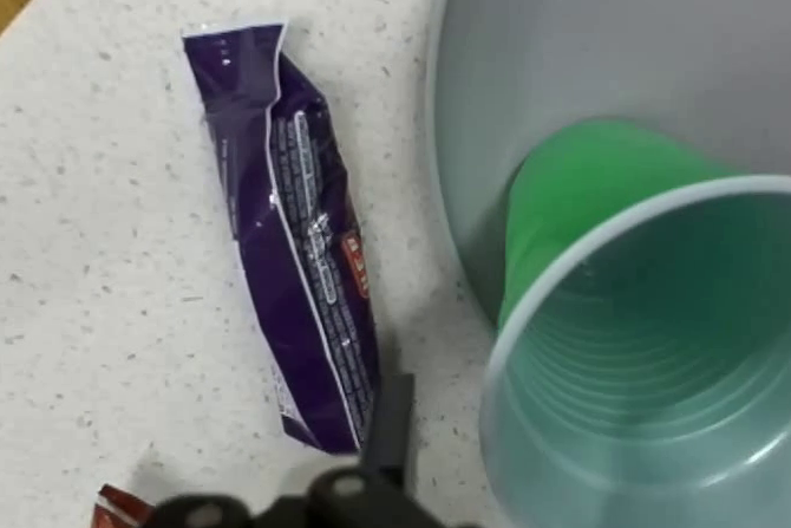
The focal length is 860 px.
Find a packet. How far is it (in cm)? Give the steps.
Location: (283, 174)
Opposite edges: (239, 253), (356, 222)
Size in pixels = √((356 − 239)² + (253 − 222)²) = 121 px
Real size ≈ 3.5 cm
Depth = focal length × real size ÷ size in pixels = 860 × 3.5 ÷ 121 = 24.9 cm
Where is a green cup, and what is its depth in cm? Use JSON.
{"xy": [708, 280], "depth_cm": 23.9}
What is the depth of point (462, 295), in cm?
28.3
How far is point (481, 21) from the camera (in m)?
0.238
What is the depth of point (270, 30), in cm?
22.7
